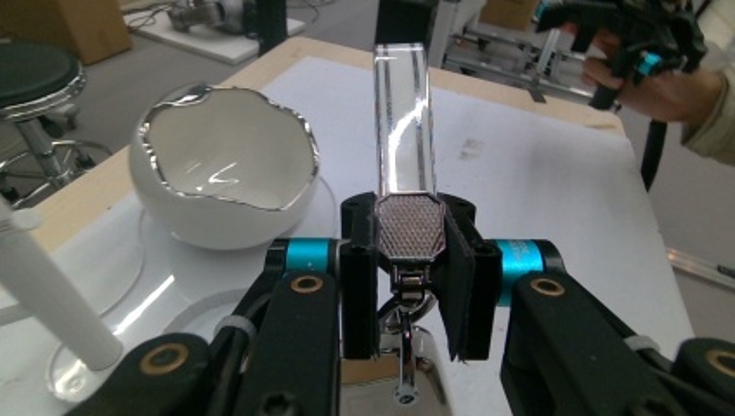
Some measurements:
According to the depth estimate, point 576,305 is 6 centimeters from the camera.
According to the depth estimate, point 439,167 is 43 centimeters from the camera.
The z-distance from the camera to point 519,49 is 234 centimeters.
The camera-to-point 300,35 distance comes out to 232 centimeters.
